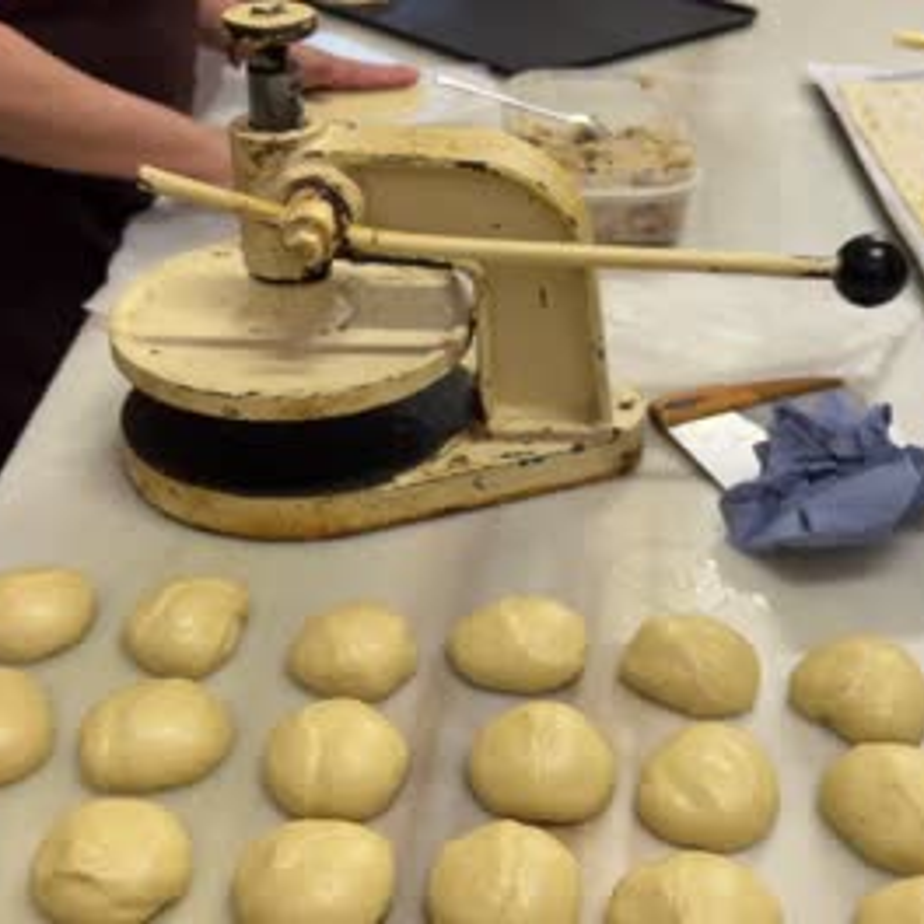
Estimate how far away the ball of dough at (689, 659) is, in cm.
74.8
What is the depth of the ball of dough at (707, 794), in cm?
67.9
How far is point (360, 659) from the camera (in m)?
0.760
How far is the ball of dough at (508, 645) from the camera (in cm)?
76.5
